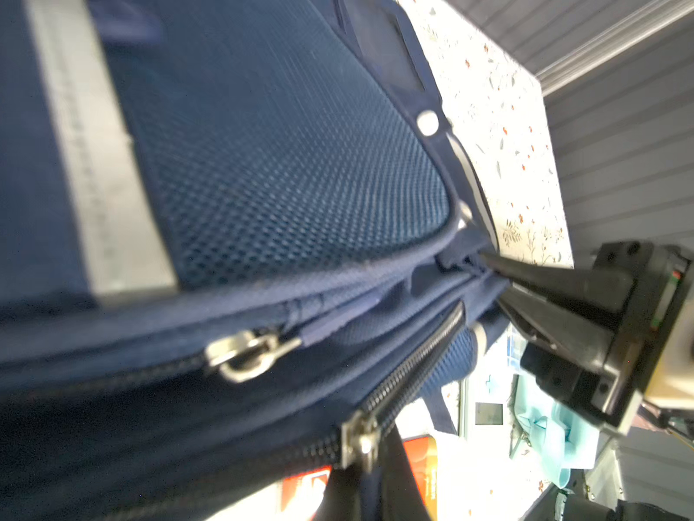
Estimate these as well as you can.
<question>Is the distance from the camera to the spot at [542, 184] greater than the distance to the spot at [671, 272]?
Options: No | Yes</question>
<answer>Yes</answer>
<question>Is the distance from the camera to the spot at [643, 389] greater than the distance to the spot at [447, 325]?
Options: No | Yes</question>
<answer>Yes</answer>
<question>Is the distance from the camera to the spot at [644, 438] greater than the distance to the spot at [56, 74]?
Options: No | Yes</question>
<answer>Yes</answer>
